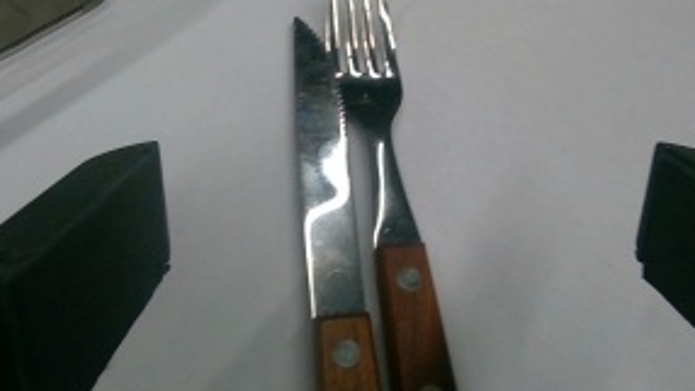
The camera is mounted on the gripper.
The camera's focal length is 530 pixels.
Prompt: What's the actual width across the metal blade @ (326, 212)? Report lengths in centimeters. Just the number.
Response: 1.3

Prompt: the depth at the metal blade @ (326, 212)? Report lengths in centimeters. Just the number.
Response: 14.3

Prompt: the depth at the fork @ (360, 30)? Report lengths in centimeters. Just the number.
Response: 19.6

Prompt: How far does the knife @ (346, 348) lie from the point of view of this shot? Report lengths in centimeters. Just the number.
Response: 11.7

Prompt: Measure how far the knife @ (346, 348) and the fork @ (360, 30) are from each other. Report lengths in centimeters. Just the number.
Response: 11.6

